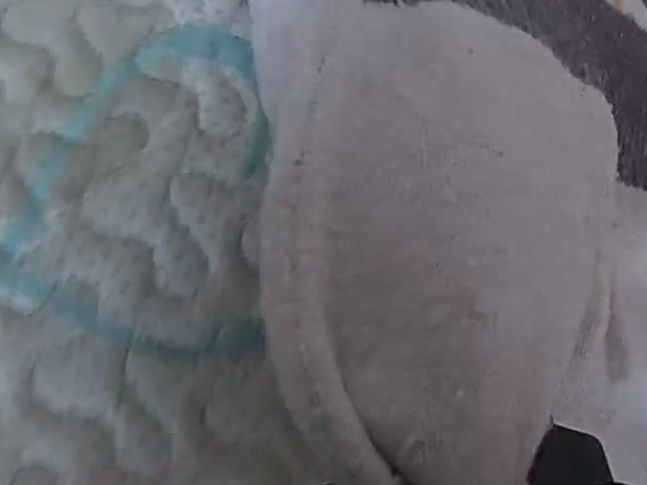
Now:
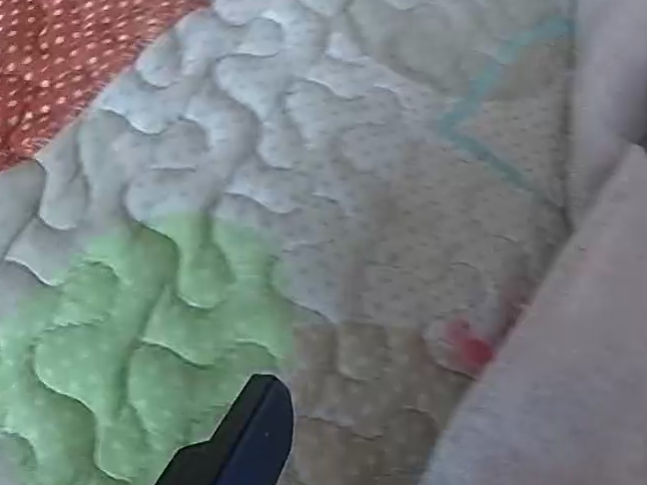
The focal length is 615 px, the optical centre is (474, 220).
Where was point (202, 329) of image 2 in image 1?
out of view
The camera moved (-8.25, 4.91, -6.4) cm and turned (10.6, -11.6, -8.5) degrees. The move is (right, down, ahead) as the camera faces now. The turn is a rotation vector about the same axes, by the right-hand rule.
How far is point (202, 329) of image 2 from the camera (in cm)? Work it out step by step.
Match in image 1: out of view, so can't triangulate
Depth: about 13.5 cm
